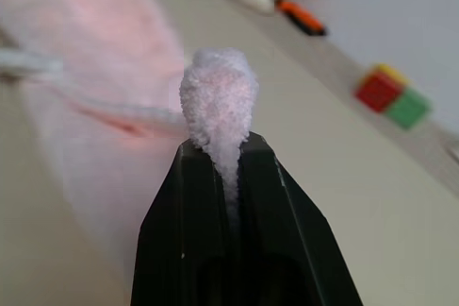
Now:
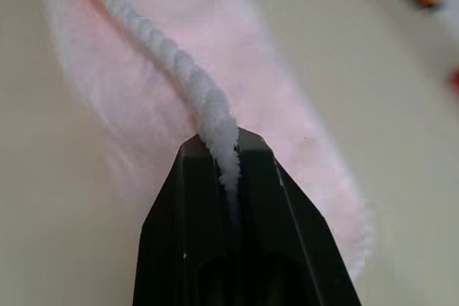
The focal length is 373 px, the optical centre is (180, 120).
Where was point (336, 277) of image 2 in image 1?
on the gripper
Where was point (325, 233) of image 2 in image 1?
on the gripper
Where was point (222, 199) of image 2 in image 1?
on the gripper
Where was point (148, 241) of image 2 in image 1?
on the gripper
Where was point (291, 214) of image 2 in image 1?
on the gripper
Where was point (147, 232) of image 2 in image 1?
on the gripper
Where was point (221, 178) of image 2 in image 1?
on the gripper
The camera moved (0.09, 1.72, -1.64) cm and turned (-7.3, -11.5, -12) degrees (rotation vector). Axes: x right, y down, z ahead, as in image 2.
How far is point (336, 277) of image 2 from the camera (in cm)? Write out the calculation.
Same point in image 1: it moves with the camera, so can't triangulate
Depth by eye ~ 5.8 cm
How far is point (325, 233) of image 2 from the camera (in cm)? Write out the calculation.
Same point in image 1: it moves with the camera, so can't triangulate
Depth by eye ~ 6.3 cm
